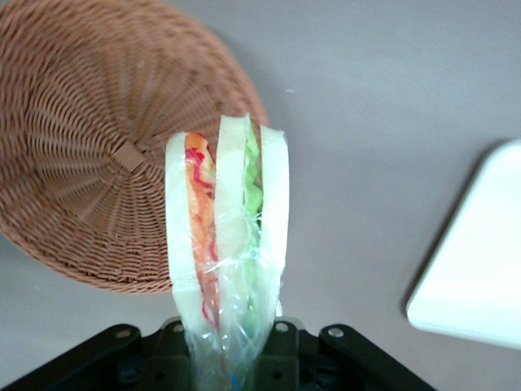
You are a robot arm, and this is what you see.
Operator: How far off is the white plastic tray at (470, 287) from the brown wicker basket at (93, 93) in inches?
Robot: Estimated: 19.7 inches.
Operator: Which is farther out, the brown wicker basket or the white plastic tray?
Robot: Looks like the white plastic tray.
